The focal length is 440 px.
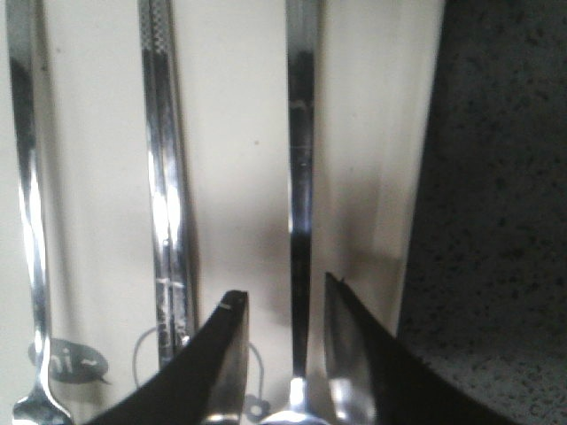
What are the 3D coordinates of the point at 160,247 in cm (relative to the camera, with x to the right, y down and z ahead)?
(-3.9, 1.5, 14.4)

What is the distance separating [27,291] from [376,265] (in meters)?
0.123

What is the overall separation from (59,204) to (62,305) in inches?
1.45

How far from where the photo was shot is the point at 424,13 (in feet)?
0.370

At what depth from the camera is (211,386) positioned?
7.1cm

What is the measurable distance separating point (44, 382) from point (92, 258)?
0.051 meters

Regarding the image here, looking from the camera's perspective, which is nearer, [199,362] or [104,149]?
[199,362]

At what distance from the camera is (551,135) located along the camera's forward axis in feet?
0.388

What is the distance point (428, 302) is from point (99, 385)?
12.1cm

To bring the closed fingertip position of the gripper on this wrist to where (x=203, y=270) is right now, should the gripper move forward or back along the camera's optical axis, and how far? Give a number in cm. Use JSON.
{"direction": "forward", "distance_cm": 2.8}

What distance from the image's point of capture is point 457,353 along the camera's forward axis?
0.137 meters

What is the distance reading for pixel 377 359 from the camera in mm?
78

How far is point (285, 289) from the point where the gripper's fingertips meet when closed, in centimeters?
2.4

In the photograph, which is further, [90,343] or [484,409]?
[90,343]

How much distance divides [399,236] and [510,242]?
0.102 ft

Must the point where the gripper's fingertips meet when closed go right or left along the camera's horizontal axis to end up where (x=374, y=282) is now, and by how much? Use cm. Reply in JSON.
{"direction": "right", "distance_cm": 2.6}

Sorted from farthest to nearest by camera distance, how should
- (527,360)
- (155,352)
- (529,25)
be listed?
(155,352) → (527,360) → (529,25)

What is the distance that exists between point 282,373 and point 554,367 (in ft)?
0.274

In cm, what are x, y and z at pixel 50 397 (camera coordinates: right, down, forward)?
(-8.2, 7.0, 15.6)

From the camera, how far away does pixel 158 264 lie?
0.146m

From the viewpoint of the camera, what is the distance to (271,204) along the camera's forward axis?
0.134 m

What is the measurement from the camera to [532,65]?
115 millimetres

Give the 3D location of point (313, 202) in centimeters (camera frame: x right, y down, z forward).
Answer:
(1.0, 0.0, 13.1)

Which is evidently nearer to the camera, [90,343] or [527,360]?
[527,360]

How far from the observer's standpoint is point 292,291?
0.138 meters

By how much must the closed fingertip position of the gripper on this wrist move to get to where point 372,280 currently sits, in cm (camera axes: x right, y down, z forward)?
(2.5, -0.8, 1.7)

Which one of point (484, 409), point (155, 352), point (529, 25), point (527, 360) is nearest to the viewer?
point (484, 409)
